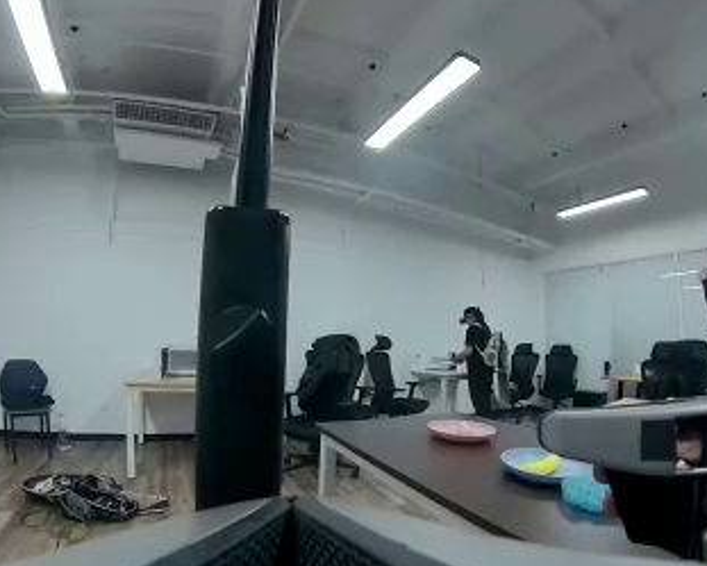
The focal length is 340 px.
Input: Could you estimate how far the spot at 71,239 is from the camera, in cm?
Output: 273.0
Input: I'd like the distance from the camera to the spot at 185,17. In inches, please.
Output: 85.2
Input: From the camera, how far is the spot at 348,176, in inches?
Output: 169.1
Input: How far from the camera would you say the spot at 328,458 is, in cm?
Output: 127.6
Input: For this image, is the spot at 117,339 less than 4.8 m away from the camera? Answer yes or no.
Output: Yes.
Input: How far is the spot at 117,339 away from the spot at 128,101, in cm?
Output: 222.1
